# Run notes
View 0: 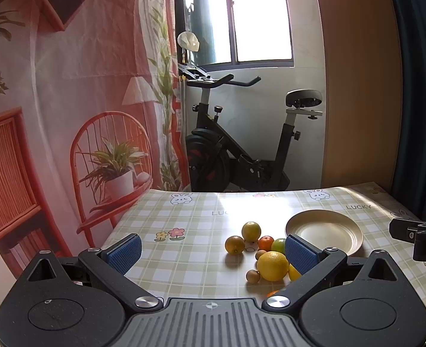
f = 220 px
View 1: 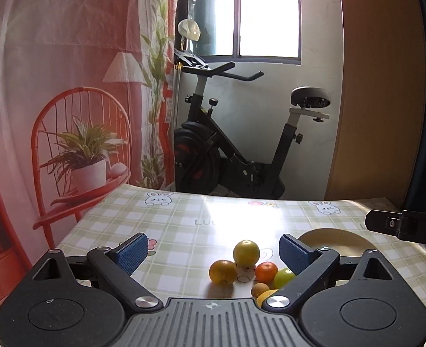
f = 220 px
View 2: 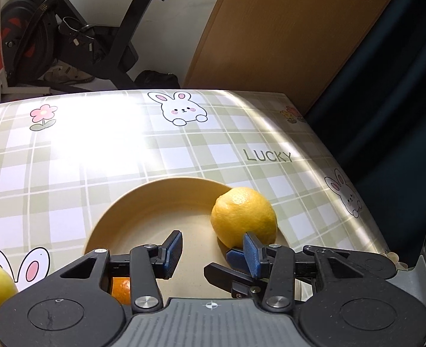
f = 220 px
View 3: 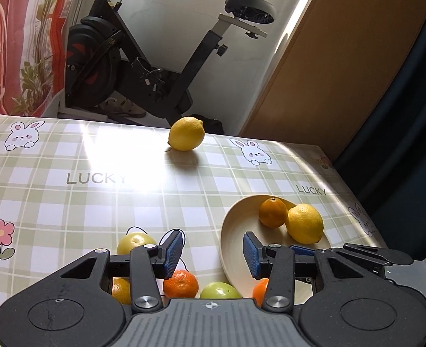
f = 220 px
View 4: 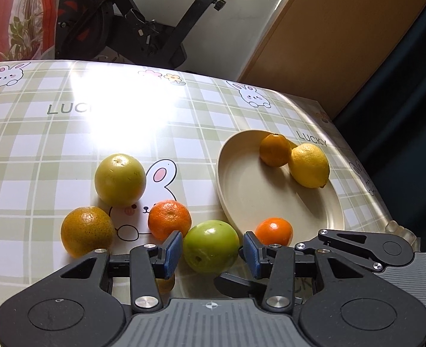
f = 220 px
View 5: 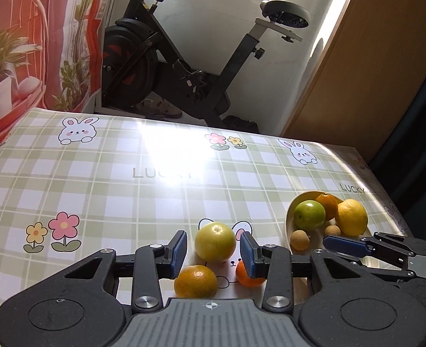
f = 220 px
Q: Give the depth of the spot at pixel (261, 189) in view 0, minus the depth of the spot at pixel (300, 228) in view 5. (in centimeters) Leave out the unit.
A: 106.6
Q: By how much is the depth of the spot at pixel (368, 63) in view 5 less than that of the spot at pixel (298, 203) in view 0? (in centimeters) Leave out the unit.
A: 19.5
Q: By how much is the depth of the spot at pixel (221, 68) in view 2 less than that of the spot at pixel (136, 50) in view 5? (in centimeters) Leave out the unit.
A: 42.1
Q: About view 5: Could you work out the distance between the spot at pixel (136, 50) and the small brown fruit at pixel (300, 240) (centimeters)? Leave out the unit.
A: 101.6
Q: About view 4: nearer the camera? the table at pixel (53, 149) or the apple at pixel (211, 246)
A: apple
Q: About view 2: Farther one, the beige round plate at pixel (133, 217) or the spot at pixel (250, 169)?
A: spot at pixel (250, 169)
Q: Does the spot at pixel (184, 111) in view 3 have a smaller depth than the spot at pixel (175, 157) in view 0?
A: Yes.
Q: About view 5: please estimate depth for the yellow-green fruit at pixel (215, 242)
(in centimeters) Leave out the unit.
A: 21.8
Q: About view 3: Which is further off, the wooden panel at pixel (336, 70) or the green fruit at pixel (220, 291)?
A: wooden panel
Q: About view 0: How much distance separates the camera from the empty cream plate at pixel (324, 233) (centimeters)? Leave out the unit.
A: 48.1
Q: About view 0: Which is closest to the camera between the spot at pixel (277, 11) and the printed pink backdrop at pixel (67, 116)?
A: printed pink backdrop at pixel (67, 116)
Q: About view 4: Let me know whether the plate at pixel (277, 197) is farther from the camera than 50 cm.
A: No.
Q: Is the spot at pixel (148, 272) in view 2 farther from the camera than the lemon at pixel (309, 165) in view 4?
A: No.
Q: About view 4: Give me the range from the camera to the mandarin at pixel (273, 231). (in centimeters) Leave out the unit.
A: 19.6
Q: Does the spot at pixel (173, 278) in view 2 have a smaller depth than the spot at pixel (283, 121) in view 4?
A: Yes.
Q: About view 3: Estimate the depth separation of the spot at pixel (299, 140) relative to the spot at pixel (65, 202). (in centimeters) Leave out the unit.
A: 40.0
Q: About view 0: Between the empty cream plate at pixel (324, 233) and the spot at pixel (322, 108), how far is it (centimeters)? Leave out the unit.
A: 90.7
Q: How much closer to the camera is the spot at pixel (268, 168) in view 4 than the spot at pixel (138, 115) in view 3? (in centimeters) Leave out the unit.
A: 87.6
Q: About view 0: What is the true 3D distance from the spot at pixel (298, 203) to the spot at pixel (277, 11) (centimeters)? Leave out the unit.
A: 142.4
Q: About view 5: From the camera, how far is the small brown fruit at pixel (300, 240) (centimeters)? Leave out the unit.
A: 26.6
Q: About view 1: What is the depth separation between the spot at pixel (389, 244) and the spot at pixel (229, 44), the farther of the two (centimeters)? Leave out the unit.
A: 107.8
